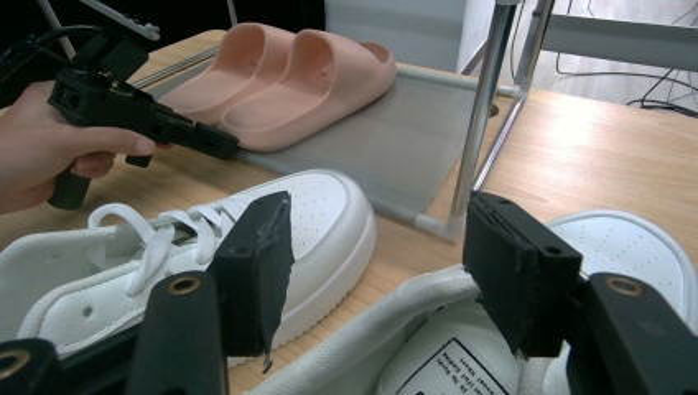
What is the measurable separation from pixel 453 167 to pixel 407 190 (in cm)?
5.8

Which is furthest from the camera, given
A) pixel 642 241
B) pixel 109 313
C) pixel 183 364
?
pixel 642 241

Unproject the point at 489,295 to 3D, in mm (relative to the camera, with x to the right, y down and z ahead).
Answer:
(35, 24, 87)

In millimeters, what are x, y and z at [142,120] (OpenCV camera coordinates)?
(-160, -59, 276)

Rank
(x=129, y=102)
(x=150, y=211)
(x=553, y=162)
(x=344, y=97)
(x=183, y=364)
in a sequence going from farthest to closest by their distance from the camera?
1. (x=344, y=97)
2. (x=553, y=162)
3. (x=150, y=211)
4. (x=129, y=102)
5. (x=183, y=364)

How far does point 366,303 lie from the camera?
238 millimetres

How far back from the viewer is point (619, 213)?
212mm

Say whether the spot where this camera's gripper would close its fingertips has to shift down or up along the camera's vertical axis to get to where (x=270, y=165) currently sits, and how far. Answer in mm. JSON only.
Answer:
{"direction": "up", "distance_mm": 37}

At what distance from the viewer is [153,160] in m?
0.373

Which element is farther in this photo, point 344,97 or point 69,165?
point 344,97

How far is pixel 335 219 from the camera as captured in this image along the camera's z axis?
221 mm

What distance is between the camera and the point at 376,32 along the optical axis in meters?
1.790

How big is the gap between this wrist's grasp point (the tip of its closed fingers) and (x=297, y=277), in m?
0.103

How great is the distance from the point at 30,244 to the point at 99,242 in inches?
1.03

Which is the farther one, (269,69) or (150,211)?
(269,69)

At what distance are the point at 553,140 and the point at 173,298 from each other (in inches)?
15.60

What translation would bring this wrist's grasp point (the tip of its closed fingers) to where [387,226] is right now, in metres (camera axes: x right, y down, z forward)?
(0.023, 0.017, 0.176)

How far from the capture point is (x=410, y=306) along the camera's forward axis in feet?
0.411

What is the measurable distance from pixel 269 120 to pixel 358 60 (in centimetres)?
12.3

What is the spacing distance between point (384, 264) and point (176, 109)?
0.285m

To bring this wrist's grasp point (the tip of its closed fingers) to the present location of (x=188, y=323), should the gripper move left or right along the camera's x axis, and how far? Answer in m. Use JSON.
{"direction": "left", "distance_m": 0.034}

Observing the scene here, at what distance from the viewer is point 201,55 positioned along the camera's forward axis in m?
0.581

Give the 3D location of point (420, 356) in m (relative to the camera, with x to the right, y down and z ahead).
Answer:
(0.031, 0.069, 0.155)

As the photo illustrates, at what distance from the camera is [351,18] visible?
1.811 metres

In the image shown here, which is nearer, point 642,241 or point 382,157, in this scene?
point 642,241

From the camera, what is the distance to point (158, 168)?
1.184 feet

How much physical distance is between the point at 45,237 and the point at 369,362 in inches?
5.96
